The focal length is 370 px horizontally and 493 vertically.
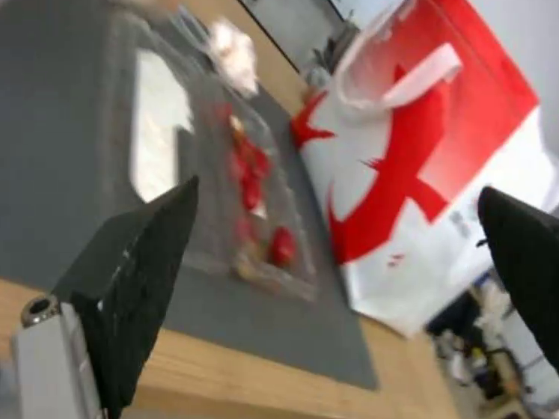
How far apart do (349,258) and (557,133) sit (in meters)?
4.693

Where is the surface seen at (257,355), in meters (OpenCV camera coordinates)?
(-0.016, 0.084, 0.282)

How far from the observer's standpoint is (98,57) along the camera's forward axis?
30.0 cm

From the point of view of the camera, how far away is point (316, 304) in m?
0.393

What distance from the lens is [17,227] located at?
7.51 inches

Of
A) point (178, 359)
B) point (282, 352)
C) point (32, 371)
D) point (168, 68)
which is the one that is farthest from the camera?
point (168, 68)

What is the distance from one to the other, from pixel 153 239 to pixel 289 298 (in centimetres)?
26.7

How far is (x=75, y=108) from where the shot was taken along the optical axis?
0.256 meters

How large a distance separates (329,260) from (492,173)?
213 millimetres

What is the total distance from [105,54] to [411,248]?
35.6cm

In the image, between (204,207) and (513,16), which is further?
(513,16)

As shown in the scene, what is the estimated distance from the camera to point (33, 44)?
0.830ft

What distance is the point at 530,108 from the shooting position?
370mm

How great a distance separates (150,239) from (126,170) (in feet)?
0.614

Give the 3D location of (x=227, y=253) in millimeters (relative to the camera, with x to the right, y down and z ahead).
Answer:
(-43, 27, 312)

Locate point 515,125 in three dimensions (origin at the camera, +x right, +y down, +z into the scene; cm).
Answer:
(26.4, -7.0, 38.1)

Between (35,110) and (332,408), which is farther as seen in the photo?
(332,408)

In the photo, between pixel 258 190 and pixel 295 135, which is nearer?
pixel 258 190

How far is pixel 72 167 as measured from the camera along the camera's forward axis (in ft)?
0.761

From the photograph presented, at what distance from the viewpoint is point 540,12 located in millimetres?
3103

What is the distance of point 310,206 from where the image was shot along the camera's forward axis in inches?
20.34

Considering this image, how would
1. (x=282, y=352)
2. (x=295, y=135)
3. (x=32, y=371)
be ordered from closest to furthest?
(x=32, y=371) < (x=282, y=352) < (x=295, y=135)

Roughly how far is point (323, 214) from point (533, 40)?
3.821 meters
